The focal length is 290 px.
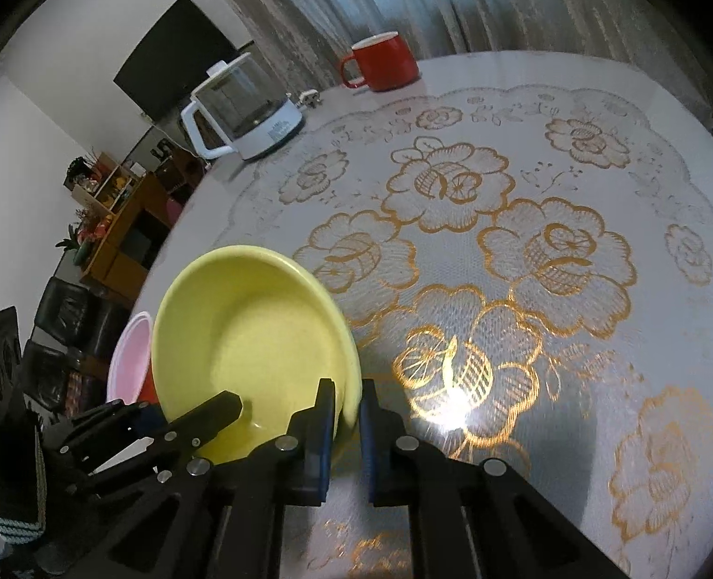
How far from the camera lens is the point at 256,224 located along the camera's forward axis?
0.312 metres

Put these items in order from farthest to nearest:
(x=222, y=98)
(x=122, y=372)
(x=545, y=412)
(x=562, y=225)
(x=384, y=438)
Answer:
(x=222, y=98)
(x=122, y=372)
(x=562, y=225)
(x=545, y=412)
(x=384, y=438)

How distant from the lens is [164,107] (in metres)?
1.489

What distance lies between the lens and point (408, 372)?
6.22 inches

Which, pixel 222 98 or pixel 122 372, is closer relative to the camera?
pixel 122 372

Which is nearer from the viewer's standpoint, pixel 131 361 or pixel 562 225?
pixel 562 225

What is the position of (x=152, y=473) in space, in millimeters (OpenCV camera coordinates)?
(-84, 75, 77)

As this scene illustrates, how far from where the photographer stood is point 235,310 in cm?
15.1

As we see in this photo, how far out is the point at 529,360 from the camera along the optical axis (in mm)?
131

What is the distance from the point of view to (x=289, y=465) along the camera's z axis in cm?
6.8

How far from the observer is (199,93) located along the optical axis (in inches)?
12.34

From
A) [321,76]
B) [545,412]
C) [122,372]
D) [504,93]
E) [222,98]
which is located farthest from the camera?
[321,76]

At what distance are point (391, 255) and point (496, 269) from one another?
0.075 metres

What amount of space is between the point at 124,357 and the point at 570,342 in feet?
1.324

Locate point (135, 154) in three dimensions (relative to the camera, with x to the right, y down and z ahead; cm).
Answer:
(-208.4, -135.5, 190.9)

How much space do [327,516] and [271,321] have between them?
0.397 feet

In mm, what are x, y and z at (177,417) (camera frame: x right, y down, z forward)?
(-101, 70, 127)

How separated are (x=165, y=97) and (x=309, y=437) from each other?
243.1cm

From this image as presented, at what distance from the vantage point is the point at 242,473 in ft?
0.193

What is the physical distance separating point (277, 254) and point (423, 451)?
0.300 feet

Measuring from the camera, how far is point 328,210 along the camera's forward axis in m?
0.265

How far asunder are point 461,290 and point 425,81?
1.214 ft

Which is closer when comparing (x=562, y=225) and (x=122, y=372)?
(x=562, y=225)
